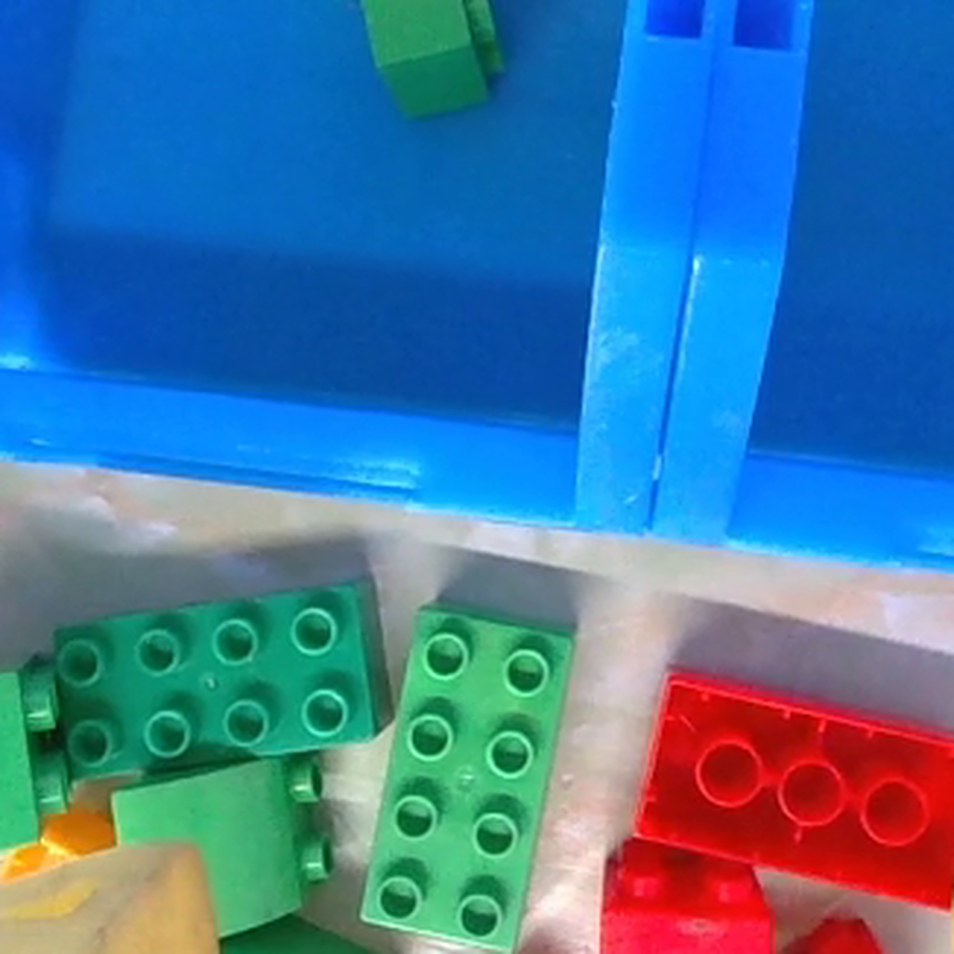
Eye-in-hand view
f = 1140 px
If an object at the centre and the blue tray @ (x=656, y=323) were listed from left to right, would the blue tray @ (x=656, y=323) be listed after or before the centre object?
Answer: after
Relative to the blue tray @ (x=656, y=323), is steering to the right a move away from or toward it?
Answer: toward
